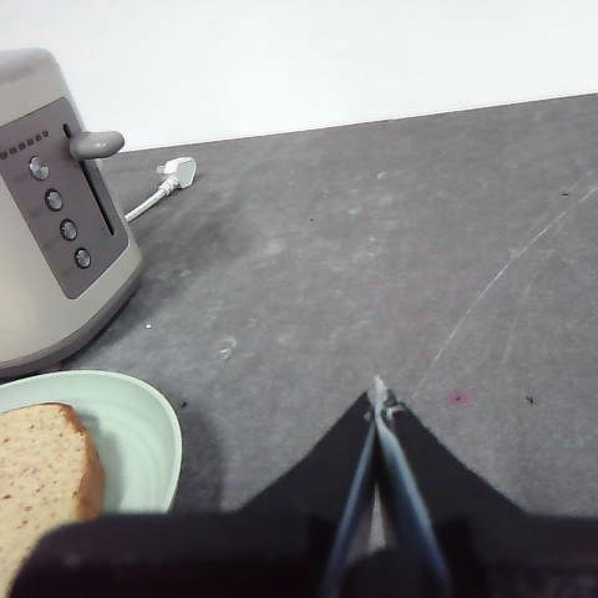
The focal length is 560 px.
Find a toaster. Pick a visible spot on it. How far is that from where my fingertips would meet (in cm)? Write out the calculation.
Where the fingertips would meet: pixel (383, 432), depth: about 12.3 cm
Toaster: pixel (57, 258), depth: about 35.5 cm
Forward = object depth - fingertip depth = 35.5 - 12.3 = 23.2 cm
Right of the fingertips: about -20.3 cm
Down from the fingertips: about -5.4 cm
Total distance = sqrt(forward^2 + right^2 + down^2) = sqrt(23.2^2 + (-20.3)^2 + (-5.4)^2) = 31.3 cm
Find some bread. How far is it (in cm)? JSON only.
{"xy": [37, 472], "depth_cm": 27.0}
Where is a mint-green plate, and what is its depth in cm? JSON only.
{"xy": [128, 417], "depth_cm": 31.3}
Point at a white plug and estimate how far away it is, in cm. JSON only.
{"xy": [178, 171], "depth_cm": 64.6}
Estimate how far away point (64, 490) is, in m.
0.258
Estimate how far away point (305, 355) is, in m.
0.352
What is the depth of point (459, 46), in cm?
70.3
